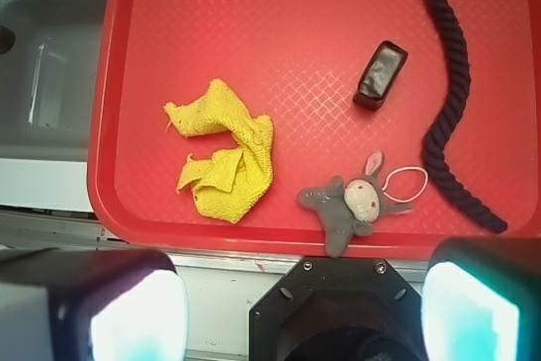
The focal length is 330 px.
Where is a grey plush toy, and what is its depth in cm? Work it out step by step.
Position in the image: (347, 211)
Edge pixels: (340, 176), (371, 233)
Apparent size = √((371 - 340)² + (233 - 176)²) = 65 px
Physical size ≈ 5.2 cm
Depth = focal length · physical size / apparent size = 330 · 5.2 / 65 = 26.4 cm
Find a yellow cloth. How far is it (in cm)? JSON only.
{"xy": [228, 182], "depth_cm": 27.2}
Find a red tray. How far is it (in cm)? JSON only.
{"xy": [277, 6], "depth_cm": 30.5}
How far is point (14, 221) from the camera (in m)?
0.308
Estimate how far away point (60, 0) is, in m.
0.329
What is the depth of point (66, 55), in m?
0.325
